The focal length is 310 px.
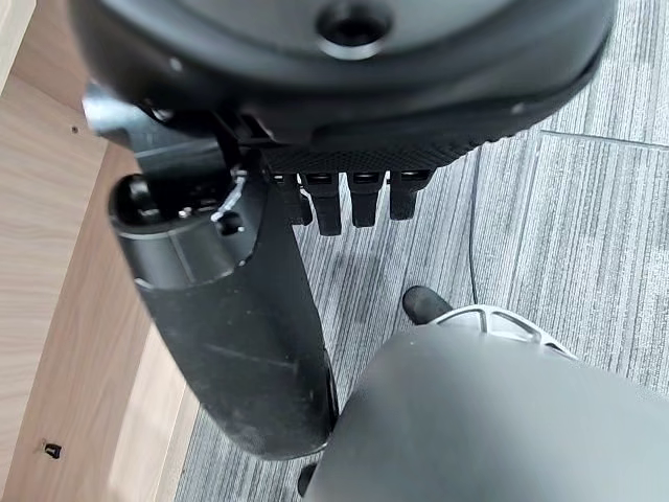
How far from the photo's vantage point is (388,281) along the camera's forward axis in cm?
59.8

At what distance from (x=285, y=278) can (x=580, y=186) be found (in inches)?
27.13

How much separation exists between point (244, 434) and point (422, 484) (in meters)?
0.04

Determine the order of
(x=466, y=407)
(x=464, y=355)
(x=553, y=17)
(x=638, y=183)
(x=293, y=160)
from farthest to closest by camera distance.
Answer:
(x=638, y=183) → (x=464, y=355) → (x=466, y=407) → (x=293, y=160) → (x=553, y=17)

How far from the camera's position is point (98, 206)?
0.65m

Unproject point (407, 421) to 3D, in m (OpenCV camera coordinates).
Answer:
(0.022, 0.049, 0.096)

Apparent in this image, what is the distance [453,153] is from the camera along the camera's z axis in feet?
0.23

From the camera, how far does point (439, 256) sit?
1.932 ft

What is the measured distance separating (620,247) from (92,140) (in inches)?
38.86

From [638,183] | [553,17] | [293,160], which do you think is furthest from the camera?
[638,183]

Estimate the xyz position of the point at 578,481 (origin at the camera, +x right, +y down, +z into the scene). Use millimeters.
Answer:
(55, 50, 71)

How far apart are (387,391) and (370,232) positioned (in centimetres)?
51.9

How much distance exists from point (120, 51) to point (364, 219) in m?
0.12

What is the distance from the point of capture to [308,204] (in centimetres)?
14.5

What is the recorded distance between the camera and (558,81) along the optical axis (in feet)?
0.15

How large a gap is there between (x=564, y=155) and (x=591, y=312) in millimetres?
284

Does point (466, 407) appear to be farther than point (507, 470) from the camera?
Yes

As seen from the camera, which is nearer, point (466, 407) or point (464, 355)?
point (466, 407)

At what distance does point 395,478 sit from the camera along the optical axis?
3.09 inches

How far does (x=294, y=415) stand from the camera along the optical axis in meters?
0.08

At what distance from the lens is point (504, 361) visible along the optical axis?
0.12 metres

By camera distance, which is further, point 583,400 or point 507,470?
point 583,400

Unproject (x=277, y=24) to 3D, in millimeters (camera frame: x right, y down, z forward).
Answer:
(-7, -30, 41)
